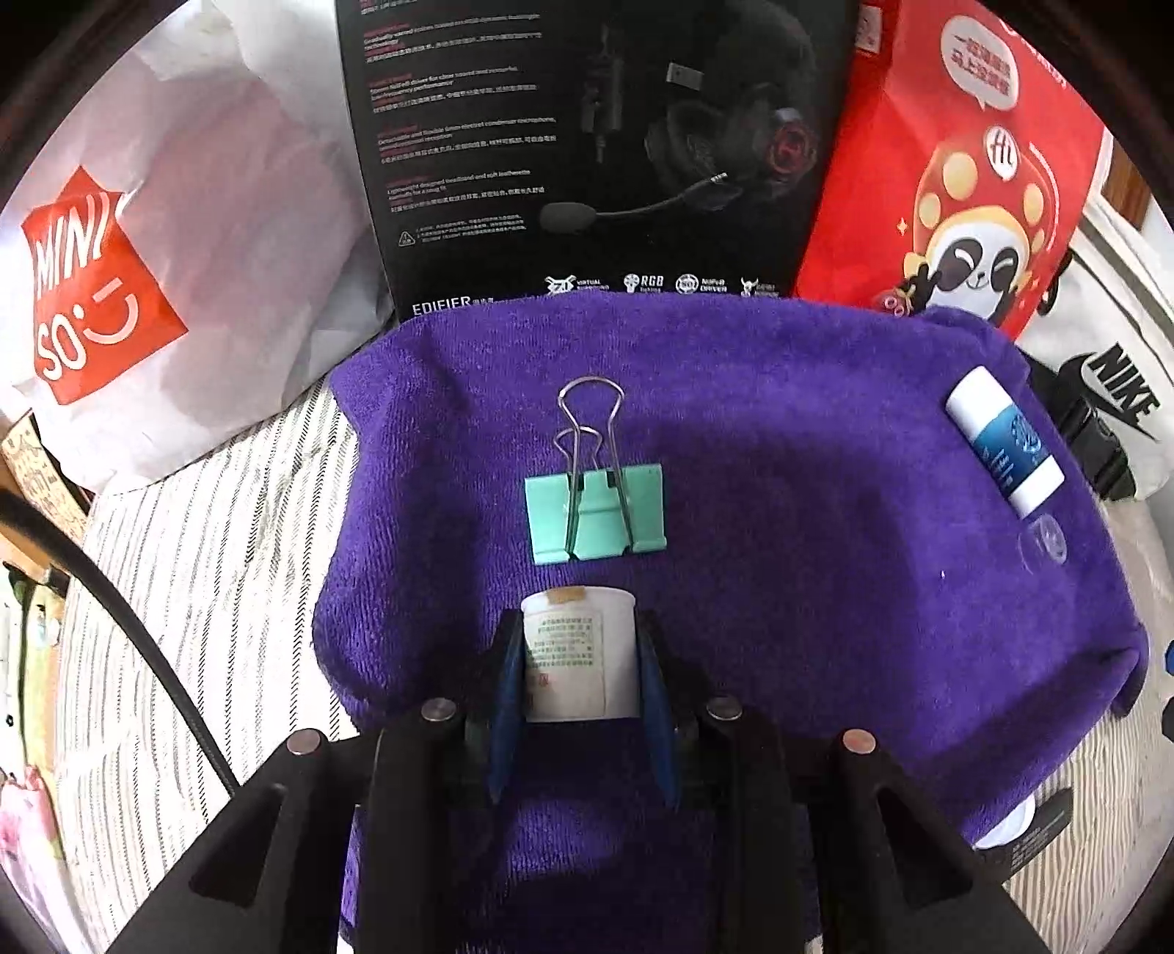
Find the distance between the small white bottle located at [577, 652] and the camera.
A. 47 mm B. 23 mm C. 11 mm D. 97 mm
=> D
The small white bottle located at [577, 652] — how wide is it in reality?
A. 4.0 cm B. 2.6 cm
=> B
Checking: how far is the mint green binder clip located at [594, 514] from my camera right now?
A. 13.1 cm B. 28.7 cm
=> A
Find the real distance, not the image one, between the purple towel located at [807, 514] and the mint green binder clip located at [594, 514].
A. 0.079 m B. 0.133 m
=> A
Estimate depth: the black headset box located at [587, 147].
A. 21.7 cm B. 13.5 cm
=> B
